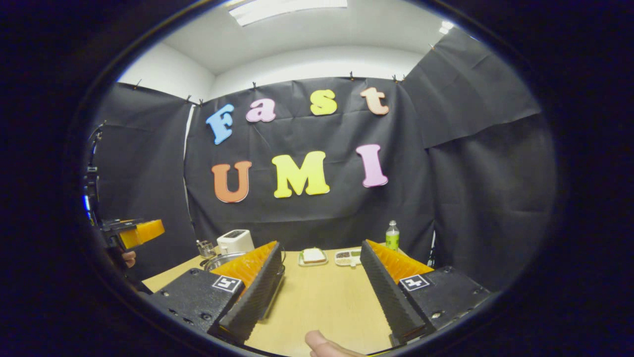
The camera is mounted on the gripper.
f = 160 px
Say which is nearer to the lens: the point at column 263, row 74 or the point at column 268, row 194.
point at column 268, row 194
Tell me the distance between the camera and the point at column 331, row 149. Report lengths in cm. Leave out the unit.
105.5
How far from the camera would you say the point at column 407, row 182 is in cm? Leave out the unit.
96.4
depth of the point at column 203, row 160
Report lengths in cm. Leave out the unit.
99.6
Work out how far the point at column 407, row 182 is from the point at column 331, row 149. Report lengths in cm. Leave out the unit.
58.4
